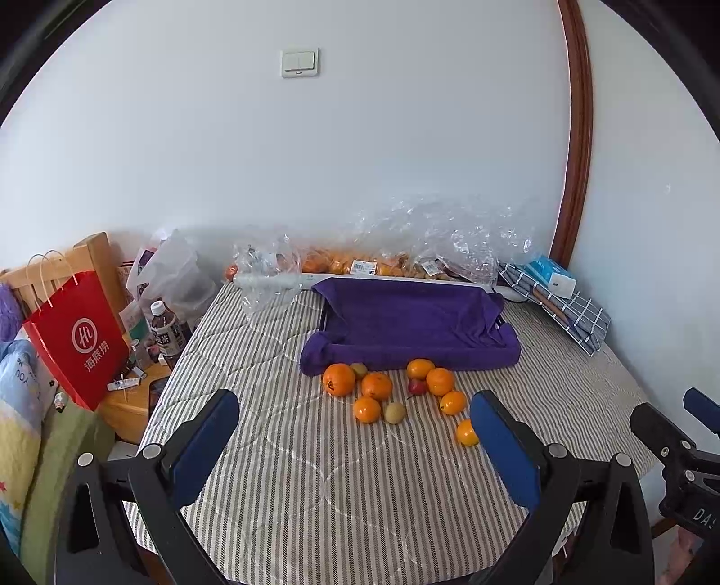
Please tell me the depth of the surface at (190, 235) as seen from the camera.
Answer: 64.5 cm.
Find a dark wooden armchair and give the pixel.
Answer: I don't see any dark wooden armchair in this image.
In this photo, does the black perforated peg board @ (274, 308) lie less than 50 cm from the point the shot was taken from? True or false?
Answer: I don't see any black perforated peg board in this image.
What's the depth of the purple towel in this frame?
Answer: 48.4 cm or so.
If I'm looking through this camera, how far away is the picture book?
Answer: I can't tell, because I don't see any picture book.
